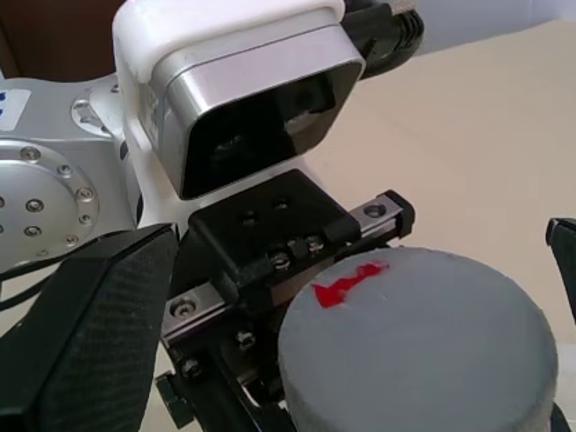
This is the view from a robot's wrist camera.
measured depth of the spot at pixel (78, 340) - 7cm
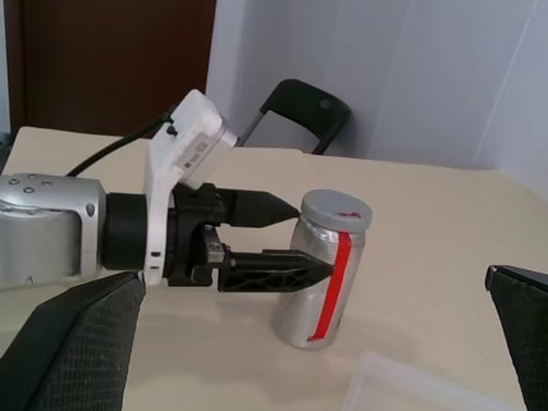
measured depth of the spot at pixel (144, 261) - 29cm
